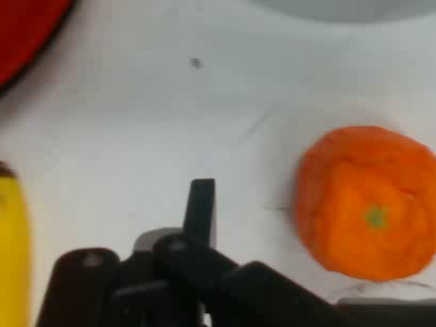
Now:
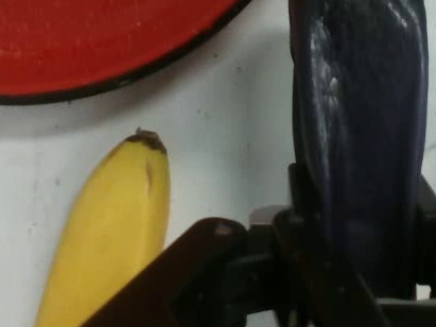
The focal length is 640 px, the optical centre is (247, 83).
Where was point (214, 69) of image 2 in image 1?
[52, 93]
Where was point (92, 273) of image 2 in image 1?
out of view
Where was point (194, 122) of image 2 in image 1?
[42, 143]
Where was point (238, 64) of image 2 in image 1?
[73, 85]
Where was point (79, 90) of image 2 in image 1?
out of view
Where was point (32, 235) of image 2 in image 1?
out of view
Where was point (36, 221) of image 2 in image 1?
out of view
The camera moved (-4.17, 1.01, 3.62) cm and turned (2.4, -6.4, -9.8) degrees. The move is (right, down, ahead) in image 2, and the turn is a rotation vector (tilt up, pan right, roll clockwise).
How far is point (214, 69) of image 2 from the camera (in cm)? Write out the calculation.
In image 1: (52, 93)
Lens distortion: small
With the camera's turn undone = (52, 93) rotated by (-2.4, 6.4, 9.8) degrees = (126, 93)
Shift in x = 126 - 214 = -88 px
Pixels from centre = 126 - 247 = -121 px
Depth = (focal length * move right - pixels from centre * move ahead) / shift = (640 * (-4.17) - (-121) * 3.62) / (-88) = (-2668.8 - (-438.02)) / (-88) = -2230.78 / (-88) = 25.3 cm
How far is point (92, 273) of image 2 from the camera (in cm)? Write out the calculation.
In image 1: out of view, so can't triangulate
Depth by eye ≈ 22.4 cm
